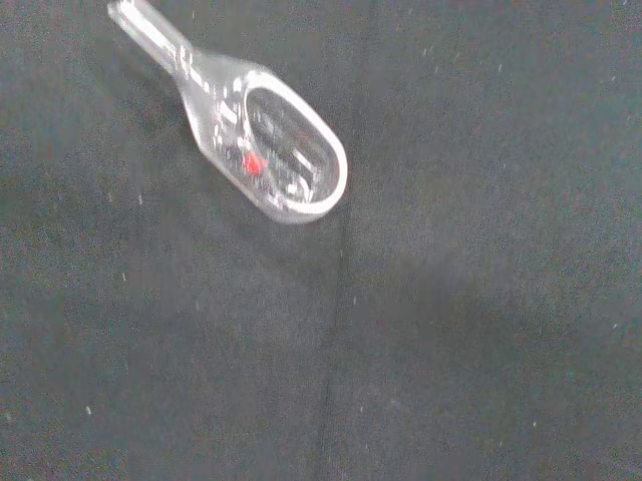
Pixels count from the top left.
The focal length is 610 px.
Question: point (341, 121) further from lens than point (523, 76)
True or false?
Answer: false

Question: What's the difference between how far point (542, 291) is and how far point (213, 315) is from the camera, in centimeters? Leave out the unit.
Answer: 4.5

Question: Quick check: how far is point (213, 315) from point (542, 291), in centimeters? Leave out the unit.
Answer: 12.5

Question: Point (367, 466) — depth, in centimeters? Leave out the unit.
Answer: 18.1

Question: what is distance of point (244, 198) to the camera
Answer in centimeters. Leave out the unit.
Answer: 21.0

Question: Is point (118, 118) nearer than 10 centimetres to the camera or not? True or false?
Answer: false

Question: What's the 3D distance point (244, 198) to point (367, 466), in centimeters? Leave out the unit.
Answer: 9.5

